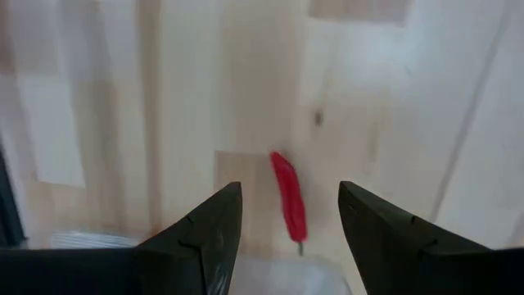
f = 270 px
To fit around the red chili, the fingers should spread 1.2 centimetres.
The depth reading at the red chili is 15.1 centimetres.
